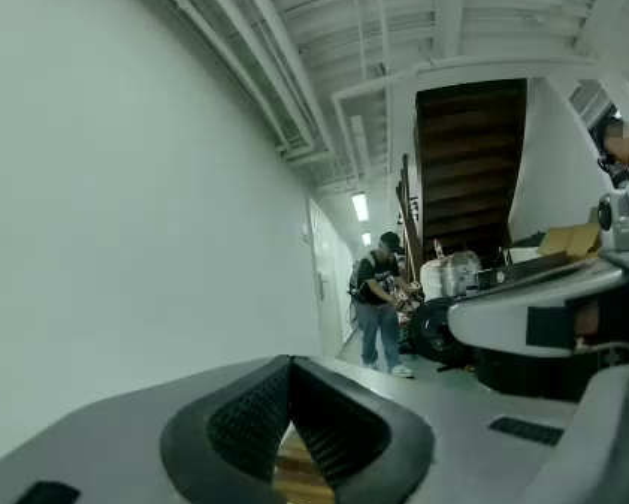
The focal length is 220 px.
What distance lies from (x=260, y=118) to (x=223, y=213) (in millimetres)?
1183

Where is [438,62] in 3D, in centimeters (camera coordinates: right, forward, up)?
(98.1, 131.1, 141.6)

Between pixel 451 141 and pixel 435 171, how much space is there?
35.4 cm

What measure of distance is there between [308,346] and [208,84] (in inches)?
81.02

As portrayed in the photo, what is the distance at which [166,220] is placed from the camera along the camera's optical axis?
0.724 metres

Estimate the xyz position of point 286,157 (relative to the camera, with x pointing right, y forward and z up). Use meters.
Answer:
(-0.279, 2.190, 0.968)

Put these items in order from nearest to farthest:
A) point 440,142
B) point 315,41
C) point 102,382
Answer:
point 102,382 < point 315,41 < point 440,142

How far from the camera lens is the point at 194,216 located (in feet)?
2.873

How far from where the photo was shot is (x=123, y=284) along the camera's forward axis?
52.4cm

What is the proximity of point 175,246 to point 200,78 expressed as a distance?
1.025 metres

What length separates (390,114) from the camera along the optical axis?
1.901m

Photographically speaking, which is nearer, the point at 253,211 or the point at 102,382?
the point at 102,382

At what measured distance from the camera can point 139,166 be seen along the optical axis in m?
0.621

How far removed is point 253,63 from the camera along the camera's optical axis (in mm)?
1410

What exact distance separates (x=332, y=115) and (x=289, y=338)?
2.054m

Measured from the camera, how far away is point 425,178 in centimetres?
227.3

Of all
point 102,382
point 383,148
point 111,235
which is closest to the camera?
point 102,382

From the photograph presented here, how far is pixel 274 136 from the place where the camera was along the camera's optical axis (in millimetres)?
1996

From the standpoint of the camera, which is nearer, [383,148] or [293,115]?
[293,115]

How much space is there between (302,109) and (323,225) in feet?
5.528

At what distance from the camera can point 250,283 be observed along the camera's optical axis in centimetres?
121.8

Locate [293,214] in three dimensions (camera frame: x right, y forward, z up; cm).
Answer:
(-19.5, 210.5, 35.4)

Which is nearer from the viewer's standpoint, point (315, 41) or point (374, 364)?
point (315, 41)
